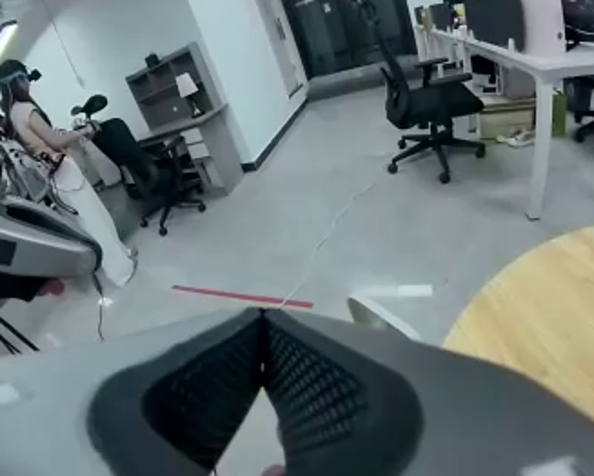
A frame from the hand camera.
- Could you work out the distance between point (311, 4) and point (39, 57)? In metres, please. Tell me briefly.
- Measured in 3D, the distance from point (311, 4) to point (39, 57) is 4.0m.
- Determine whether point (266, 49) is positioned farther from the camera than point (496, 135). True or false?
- True.
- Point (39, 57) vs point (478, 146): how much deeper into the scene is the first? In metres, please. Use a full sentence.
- The distance from the camera to point (39, 57) exceeds that to point (478, 146) by 0.4m.
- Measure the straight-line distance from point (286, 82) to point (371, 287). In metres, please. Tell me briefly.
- Point (371, 287) lies at a distance from point (286, 82) of about 3.1m.
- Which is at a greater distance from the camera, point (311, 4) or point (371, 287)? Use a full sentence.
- In terms of distance to the camera, between point (311, 4) and point (371, 287) the larger belongs to point (311, 4).
